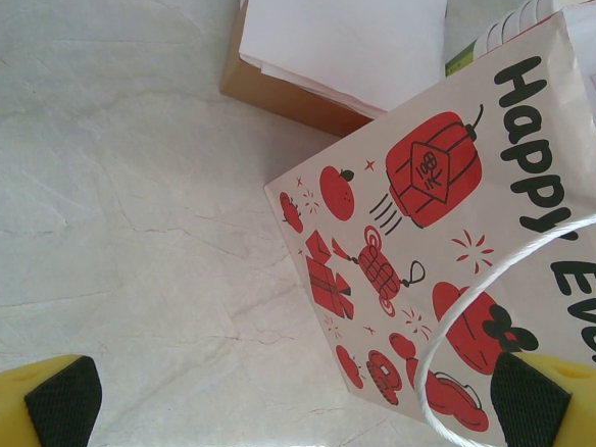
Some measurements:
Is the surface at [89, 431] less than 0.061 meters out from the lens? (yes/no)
no
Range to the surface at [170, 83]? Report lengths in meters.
roughly 0.341 meters
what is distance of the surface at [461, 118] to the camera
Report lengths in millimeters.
roughly 167 millimeters
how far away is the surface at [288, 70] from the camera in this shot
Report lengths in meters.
roughly 0.319 meters
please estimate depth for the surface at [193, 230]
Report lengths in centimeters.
roughly 33.1 centimeters
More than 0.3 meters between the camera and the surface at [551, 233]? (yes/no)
no
